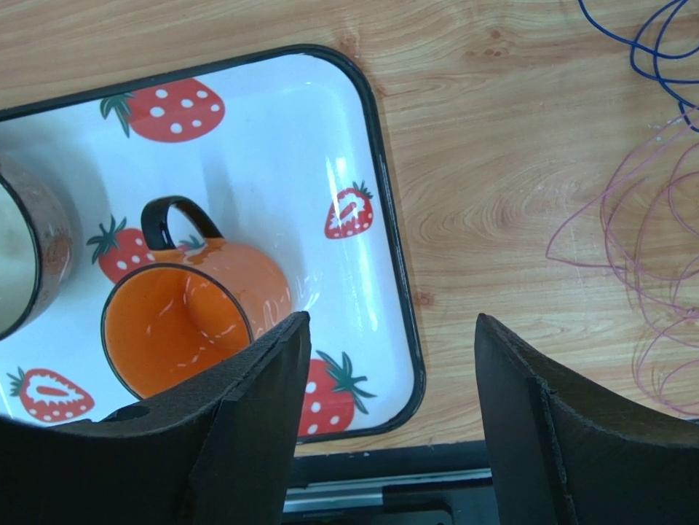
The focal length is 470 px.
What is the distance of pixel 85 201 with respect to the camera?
1.157 ft

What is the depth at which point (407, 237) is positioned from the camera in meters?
0.324

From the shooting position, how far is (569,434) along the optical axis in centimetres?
6.6

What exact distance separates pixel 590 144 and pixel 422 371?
18.9 centimetres

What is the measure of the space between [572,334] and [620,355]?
38 millimetres

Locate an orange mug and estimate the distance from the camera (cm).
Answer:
(185, 317), 34.2 cm

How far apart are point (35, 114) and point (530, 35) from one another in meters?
0.329

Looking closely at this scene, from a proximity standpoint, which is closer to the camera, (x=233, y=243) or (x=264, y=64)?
(x=264, y=64)

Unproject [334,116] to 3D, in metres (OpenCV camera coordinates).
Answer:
(-0.009, -0.094, 0.308)

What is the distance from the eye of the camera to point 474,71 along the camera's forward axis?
0.964ft

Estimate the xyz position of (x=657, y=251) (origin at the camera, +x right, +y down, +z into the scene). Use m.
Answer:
(0.207, -0.007, 0.298)

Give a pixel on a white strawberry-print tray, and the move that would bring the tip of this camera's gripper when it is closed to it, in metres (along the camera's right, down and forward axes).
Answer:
[360,131], offset (-0.006, -0.104, 0.157)

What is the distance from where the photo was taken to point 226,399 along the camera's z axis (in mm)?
82

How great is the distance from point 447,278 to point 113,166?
0.244m

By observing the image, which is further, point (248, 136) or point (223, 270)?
point (248, 136)

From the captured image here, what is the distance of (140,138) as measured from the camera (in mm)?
335

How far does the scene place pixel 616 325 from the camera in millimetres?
313

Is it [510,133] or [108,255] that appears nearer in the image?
[510,133]

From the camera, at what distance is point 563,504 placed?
0.069 m
